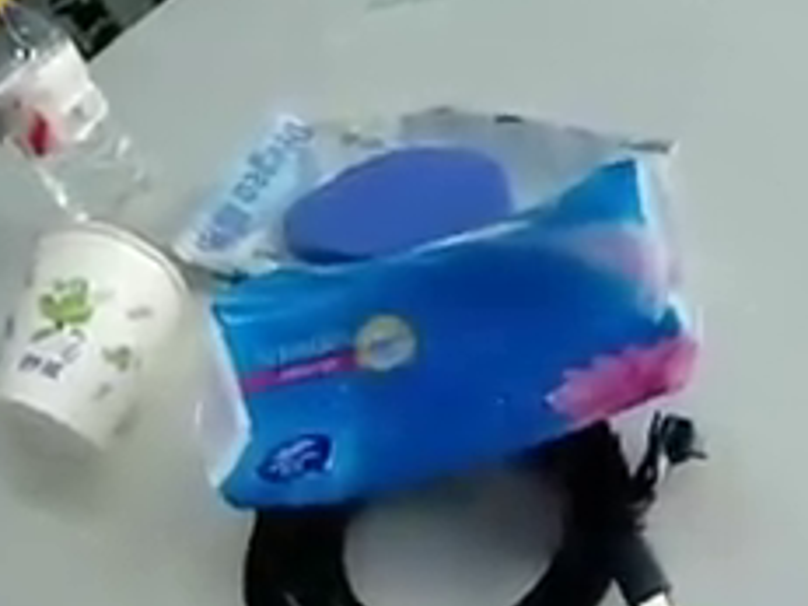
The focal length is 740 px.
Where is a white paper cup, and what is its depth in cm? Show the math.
Pixel: (106, 295)
Endpoints: (17, 306), (153, 360)
Size in pixels = √((153 − 17)² + (360 − 306)²) = 146 px
Physical size ≈ 5.8 cm
Distance from the camera = focal length × physical size ÷ size in pixels = 740 × 5.8 ÷ 146 = 29.4 cm
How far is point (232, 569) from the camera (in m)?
0.221
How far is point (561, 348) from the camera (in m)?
0.175
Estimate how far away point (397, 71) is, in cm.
43.6
